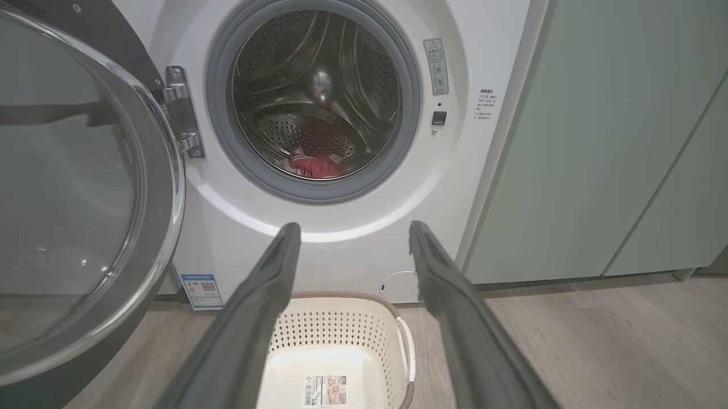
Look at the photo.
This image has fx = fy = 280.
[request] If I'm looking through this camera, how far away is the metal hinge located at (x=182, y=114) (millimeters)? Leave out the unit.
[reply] 410
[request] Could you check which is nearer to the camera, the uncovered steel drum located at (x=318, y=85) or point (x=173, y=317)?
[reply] uncovered steel drum located at (x=318, y=85)
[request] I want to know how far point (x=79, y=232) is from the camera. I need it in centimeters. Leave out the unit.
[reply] 28.5
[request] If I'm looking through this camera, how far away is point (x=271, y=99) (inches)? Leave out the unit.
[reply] 17.2
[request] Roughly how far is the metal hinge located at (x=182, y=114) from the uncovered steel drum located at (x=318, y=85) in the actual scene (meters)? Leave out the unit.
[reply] 0.208
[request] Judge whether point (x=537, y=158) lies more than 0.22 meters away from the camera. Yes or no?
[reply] yes
